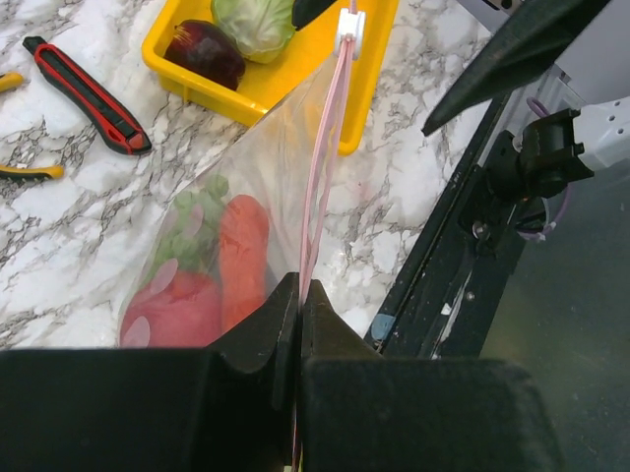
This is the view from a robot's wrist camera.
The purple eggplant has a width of 5.2cm.
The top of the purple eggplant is 7.4cm above the table.
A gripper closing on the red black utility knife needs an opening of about 3.2cm.
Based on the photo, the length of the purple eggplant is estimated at 7.5cm.
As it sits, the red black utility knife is 1.9cm tall.
